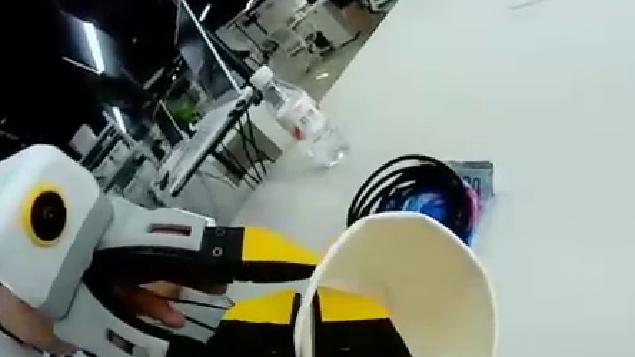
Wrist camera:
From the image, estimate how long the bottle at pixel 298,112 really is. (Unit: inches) 6.8 in
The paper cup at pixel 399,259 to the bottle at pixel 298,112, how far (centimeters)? 30.8 cm
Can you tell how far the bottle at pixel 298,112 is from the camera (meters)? 0.405 m
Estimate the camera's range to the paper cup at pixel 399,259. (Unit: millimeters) 117 mm
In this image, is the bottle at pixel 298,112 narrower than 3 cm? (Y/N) N
